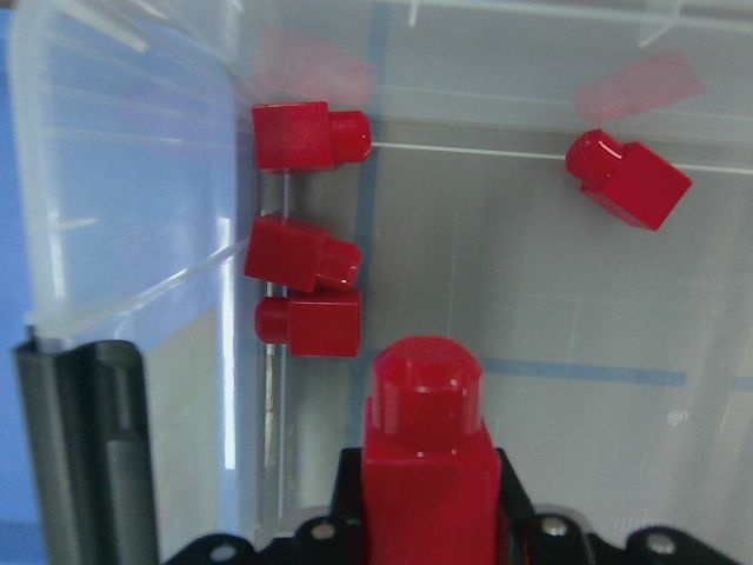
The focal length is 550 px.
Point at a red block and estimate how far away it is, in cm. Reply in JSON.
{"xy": [430, 464], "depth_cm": 12.2}
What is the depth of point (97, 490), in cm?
16.1
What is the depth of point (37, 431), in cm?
15.2
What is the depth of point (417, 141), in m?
0.301
